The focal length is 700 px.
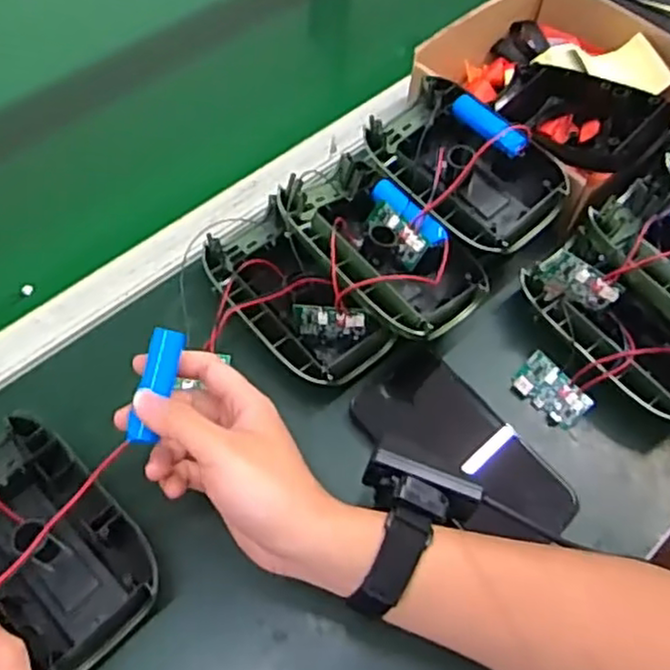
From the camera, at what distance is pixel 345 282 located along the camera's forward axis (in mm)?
483

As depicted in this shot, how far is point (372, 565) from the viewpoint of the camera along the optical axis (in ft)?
1.258

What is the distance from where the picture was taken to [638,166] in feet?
1.788

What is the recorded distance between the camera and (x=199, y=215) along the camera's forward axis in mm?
609

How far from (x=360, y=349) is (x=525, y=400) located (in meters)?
0.129

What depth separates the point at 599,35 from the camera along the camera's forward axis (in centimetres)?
65.7

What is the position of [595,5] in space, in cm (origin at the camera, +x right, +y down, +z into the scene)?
(25.0, -31.5, 65.5)

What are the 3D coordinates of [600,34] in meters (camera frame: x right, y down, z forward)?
(0.256, -0.289, 0.657)

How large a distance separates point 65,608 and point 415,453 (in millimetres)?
234

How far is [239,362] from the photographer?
54.3 centimetres

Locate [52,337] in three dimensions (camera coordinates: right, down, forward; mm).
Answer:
(-215, 1, 543)

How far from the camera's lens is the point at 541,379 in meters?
0.512

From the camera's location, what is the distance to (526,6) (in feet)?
2.230

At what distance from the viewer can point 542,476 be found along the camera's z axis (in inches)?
18.83

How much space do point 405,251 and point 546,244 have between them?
13.7 cm

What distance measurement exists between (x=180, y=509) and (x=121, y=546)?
0.050m
